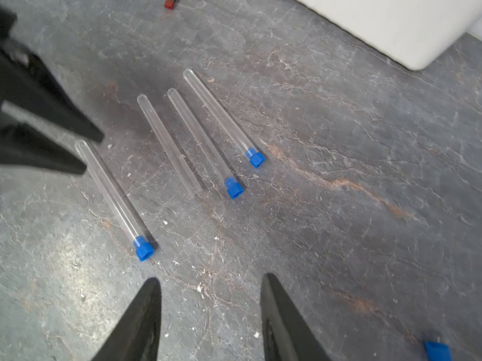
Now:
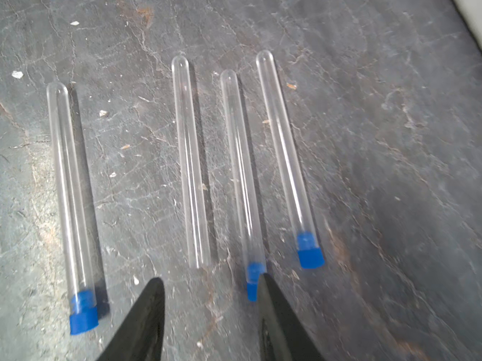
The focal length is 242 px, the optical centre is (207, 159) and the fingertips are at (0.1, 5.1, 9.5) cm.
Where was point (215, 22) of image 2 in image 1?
[153, 70]
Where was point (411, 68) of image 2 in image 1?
[275, 38]
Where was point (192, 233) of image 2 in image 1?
[187, 183]
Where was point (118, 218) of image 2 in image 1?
[141, 195]
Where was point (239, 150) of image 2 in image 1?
[195, 128]
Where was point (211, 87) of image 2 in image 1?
[165, 103]
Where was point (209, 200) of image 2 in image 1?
[189, 161]
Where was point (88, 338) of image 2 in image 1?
[150, 264]
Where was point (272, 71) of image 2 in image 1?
[195, 78]
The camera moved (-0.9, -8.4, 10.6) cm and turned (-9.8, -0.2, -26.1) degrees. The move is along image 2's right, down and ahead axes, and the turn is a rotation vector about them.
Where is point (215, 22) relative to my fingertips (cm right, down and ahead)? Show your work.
Match in image 1: (153, 70)
Lens distortion: small
Without the rotation = (153, 70) rotated by (9.8, 0.2, 26.1) degrees = (208, 4)
Disparity in y = 4 - 22 = -18 px
Pixels from centre = 4 - 159 = -155 px
Depth = (focal length × move down - pixels from centre × move ahead) / disparity = (242 × (-8.4) - (-155) × 10.6) / (-18) = (-2032.8 - (-1643)) / (-18) = -389.8 / (-18) = 21.7 cm
Right of the camera ≈ 0.7 cm
Down from the camera ≈ -11.5 cm
From the fingertips = (right, down, depth) - fingertips = (0.7, -11.5, 21.7) - (0.1, 5.1, 9.5) = (0.6, -16.6, 12.2) cm
Between the fingers? no
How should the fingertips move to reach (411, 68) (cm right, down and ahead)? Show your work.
Match in image 1: (275, 38)
Lens distortion: small, but non-square pixels can throw off triangulation
Estimated depth ≈ 22.4 cm
Right of the camera ≈ 19.0 cm
Down from the camera ≈ -7.9 cm
From the fingertips = (right, down, depth) - fingertips = (19.0, -7.9, 22.4) - (0.1, 5.1, 9.5) = (18.9, -13.0, 12.9) cm
Between the fingers? no
